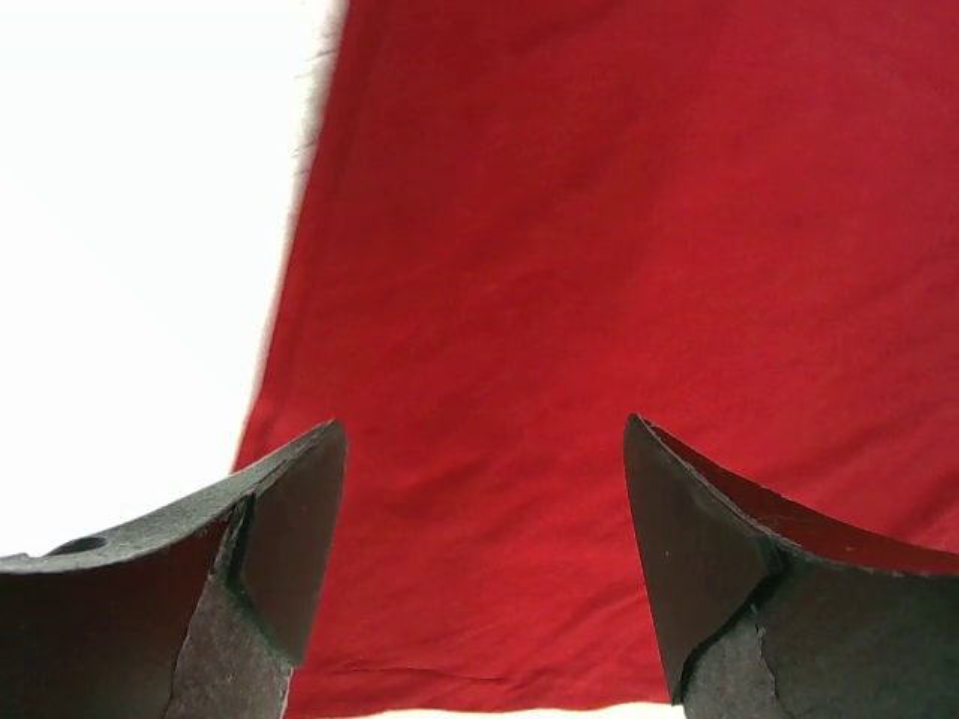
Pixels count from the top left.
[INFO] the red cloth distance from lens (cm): 23.7
